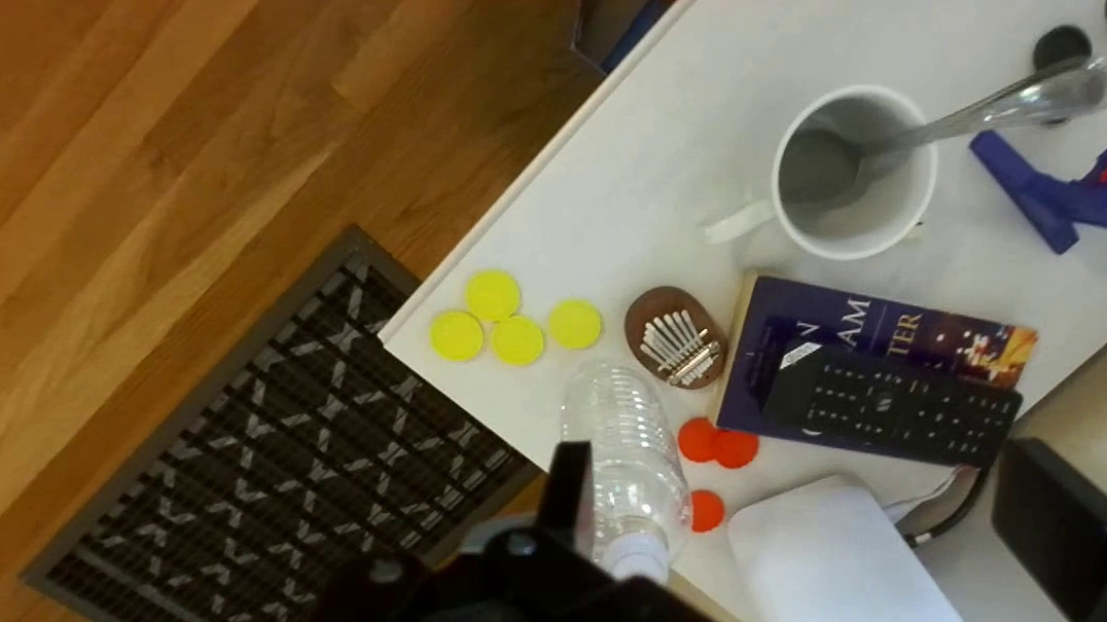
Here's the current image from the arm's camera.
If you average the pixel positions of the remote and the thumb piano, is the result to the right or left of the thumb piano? right
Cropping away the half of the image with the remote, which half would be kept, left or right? left
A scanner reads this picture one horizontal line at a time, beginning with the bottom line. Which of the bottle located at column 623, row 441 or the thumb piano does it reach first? the bottle
